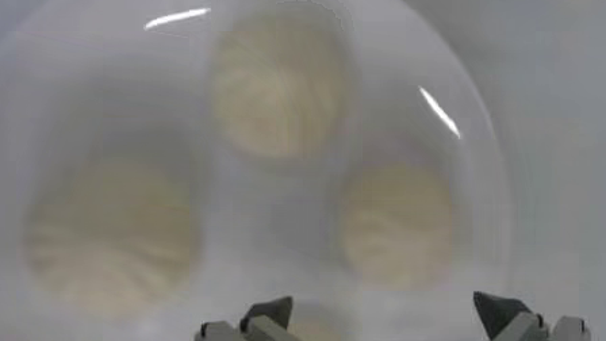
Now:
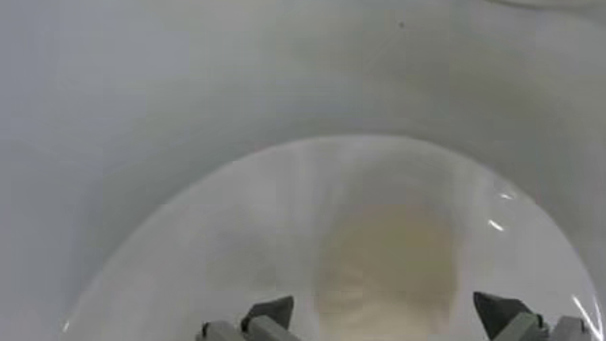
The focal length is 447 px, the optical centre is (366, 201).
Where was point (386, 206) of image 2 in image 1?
[268, 16]
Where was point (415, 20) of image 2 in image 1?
out of view
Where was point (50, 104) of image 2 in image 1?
out of view
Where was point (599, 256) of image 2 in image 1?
[481, 72]
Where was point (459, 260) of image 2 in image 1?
[346, 70]
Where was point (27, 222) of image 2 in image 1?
out of view
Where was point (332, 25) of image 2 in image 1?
out of view
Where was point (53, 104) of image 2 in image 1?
out of view
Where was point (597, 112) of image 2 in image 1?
out of view
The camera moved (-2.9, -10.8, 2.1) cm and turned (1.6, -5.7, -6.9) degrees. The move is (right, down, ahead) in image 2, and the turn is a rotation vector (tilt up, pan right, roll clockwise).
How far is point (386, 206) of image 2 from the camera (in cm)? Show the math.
Same point in image 1: (268, 16)
Lens distortion: small
Corrected for the turn = (268, 16) rotated by (-1.6, 5.7, 6.9) degrees = (336, 25)
Shift in y = 25 - 206 = -181 px
Pixels from centre = 25 - 201 = -176 px
Depth = (focal length · move down - pixels from centre · move ahead) / shift = (447 · (-10.8) - (-176) · 2.1) / (-181) = (-4827.6 - (-369.6)) / (-181) = -4458 / (-181) = 24.6 cm
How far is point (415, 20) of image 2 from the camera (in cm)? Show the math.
Same point in image 1: out of view, so can't triangulate
Depth by eye ≈ 26.2 cm
